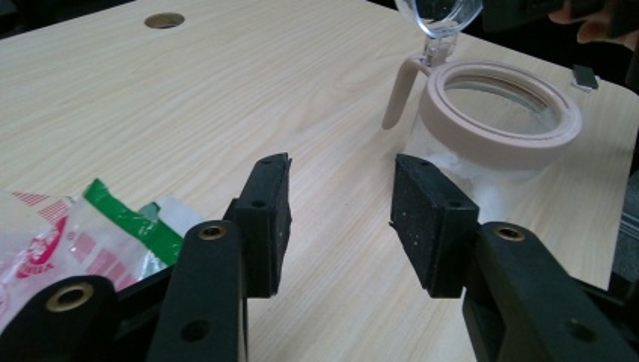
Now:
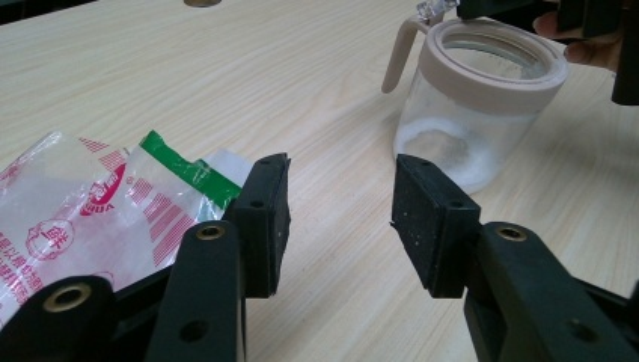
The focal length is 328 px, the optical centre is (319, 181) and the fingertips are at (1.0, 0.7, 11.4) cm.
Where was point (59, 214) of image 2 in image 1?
out of view
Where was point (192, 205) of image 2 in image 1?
[136, 263]
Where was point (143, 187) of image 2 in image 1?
[86, 243]
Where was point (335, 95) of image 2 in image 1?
[301, 118]
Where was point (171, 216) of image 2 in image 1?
[115, 275]
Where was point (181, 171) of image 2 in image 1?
[126, 223]
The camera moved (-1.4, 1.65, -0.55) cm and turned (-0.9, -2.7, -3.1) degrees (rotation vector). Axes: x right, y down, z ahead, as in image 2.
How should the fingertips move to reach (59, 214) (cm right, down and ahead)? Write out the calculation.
In image 1: out of view, so can't triangulate
Depth ~ 15.3 cm
Right of the camera ~ -12.3 cm
Down from the camera ~ 1.6 cm
From the fingertips = (right, down, depth) - fingertips = (-12.3, 1.6, 15.3) - (1.0, 0.7, 11.4) = (-13.3, 0.9, 3.9) cm
If I closed now, would that point be between the fingertips? no
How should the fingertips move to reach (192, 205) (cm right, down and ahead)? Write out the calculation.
In image 1: (136, 263)
Lens distortion: small
With the camera's turn undone = (136, 263) rotated by (0.9, 2.7, 3.1) degrees = (152, 246)
Disparity in y = 246 - 205 = 41 px
Pixels from centre = 246 - 181 = 65 px
Depth = (focal length * move down - pixels from centre * move ahead) / disparity = (328 * 1.65 - 65 * (-0.55)) / 41 = (541.2 - (-35.75)) / 41 = 576.95 / 41 = 14.1 cm
Right of the camera = (x - centre x) * depth / focal length = (192 - 319) * 14.1 / 328 = -5.5 cm
Down from the camera = (y - centre y) * depth / focal length = (205 - 181) * 14.1 / 328 = 1.0 cm
From the fingertips = (right, down, depth) - fingertips = (-5.5, 1.0, 14.1) - (1.0, 0.7, 11.4) = (-6.5, 0.3, 2.7) cm
If I closed now, would that point be between the fingertips? no
